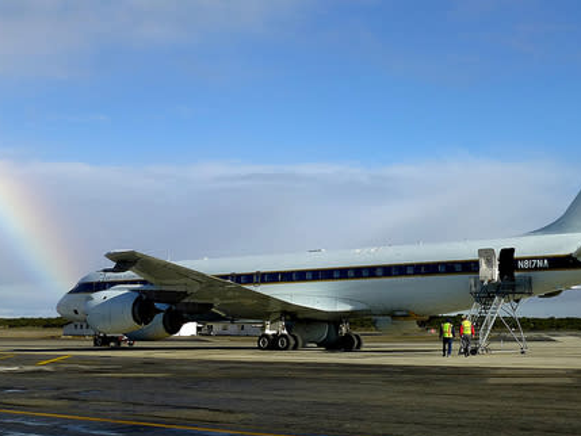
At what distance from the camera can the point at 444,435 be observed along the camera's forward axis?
9.67 meters

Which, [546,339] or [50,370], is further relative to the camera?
[546,339]

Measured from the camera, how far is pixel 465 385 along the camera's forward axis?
16640 mm

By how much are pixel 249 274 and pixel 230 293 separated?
490 cm

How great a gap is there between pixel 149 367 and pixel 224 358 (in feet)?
20.7

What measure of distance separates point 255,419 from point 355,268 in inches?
946

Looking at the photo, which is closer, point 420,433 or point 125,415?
point 420,433

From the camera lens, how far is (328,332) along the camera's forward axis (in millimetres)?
37597

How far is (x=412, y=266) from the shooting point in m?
33.4

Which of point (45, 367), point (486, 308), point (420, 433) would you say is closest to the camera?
point (420, 433)

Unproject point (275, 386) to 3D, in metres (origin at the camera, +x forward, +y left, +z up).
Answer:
(16.67, 0.31, -3.53)

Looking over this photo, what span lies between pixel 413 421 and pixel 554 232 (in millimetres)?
23119

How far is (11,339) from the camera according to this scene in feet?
197

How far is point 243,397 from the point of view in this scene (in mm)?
14598

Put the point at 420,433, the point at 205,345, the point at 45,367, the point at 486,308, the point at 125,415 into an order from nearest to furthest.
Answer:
1. the point at 420,433
2. the point at 125,415
3. the point at 45,367
4. the point at 486,308
5. the point at 205,345

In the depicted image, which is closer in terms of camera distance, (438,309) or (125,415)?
(125,415)

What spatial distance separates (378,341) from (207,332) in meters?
21.1

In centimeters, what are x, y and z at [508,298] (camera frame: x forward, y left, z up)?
(3193, -889, -329)

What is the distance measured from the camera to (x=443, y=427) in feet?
34.0

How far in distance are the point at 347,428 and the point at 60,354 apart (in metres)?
24.8

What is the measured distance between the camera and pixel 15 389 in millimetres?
16643

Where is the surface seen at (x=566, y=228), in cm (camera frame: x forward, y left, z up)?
(3176, -1126, -42)

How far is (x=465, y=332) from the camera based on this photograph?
3051 centimetres
